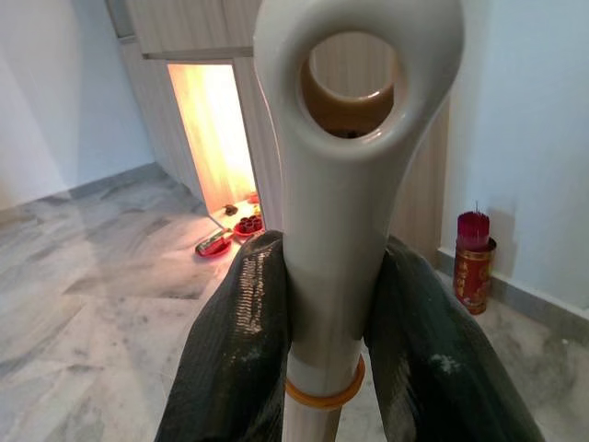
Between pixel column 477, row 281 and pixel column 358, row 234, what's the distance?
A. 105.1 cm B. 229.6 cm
A. 105.1 cm

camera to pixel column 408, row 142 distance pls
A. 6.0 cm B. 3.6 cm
A. 6.0 cm

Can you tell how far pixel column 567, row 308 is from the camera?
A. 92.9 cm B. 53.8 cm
A. 92.9 cm

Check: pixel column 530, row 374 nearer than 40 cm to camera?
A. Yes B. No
B. No

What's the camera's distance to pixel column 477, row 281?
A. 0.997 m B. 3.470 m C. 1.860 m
A. 0.997 m

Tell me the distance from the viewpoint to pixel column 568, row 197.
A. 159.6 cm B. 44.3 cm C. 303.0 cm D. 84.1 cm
D. 84.1 cm

